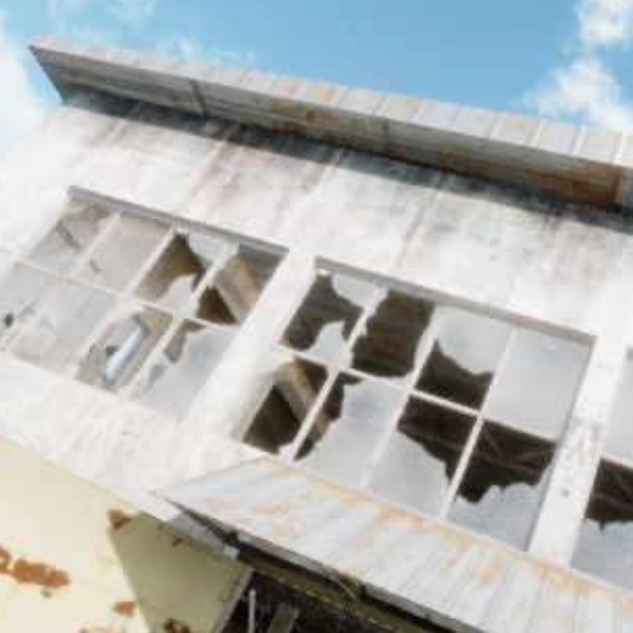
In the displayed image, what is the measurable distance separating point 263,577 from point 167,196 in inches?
216

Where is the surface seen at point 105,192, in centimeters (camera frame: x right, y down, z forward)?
(-291, -176, 1035)

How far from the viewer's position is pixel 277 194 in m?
9.61

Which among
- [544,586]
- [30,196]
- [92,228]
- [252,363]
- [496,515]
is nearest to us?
[544,586]

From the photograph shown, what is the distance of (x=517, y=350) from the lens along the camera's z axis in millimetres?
12484

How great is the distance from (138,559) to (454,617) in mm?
3006

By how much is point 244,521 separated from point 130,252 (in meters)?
9.04

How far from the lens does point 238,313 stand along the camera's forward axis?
40.3ft

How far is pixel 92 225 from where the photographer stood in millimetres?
12629

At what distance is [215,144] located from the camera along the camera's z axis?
10.4m

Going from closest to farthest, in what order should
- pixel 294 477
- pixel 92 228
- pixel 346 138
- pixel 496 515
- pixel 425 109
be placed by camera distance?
pixel 294 477, pixel 425 109, pixel 346 138, pixel 92 228, pixel 496 515

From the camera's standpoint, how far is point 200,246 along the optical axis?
422 inches

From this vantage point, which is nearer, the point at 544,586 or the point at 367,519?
the point at 544,586

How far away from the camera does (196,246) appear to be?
10.8 meters

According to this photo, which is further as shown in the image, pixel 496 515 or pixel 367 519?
pixel 496 515

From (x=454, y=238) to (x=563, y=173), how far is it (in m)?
1.66

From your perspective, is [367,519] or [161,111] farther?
[161,111]

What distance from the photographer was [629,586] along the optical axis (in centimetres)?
2201

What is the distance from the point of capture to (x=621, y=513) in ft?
55.3

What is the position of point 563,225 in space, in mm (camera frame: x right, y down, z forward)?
(3205, -1178, 8222)

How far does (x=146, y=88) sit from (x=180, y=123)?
815 millimetres

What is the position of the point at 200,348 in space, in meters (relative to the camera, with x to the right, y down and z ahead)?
(-2.58, 0.78, 16.51)

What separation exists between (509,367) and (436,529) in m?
7.51
